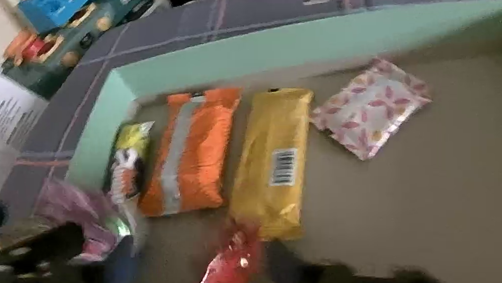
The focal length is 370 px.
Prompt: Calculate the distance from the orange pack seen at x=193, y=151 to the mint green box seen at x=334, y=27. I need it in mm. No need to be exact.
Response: roughly 146 mm

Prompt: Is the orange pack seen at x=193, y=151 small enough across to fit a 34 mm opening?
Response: no

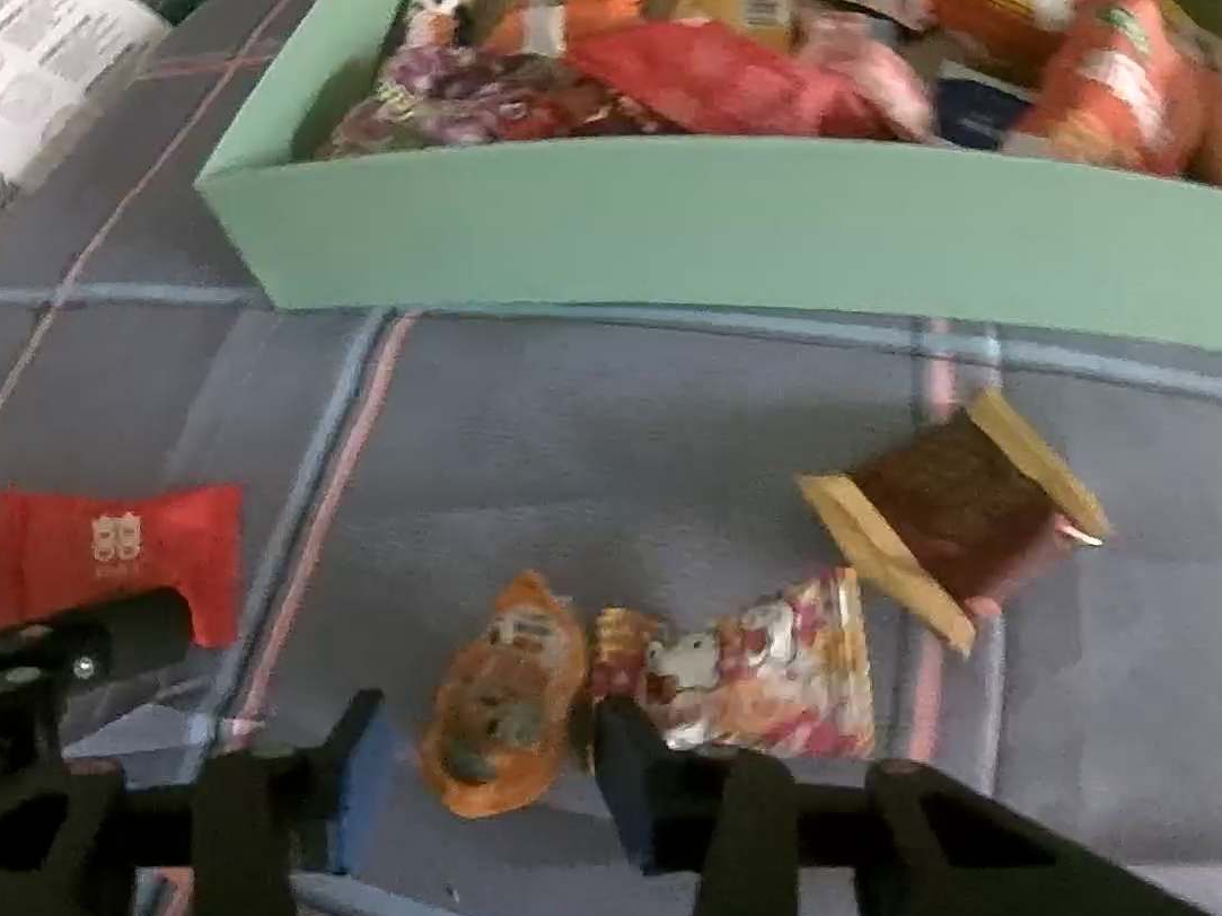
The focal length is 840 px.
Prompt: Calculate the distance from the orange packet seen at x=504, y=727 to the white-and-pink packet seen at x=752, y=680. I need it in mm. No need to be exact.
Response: roughly 51 mm

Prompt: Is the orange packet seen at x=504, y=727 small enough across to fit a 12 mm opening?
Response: no

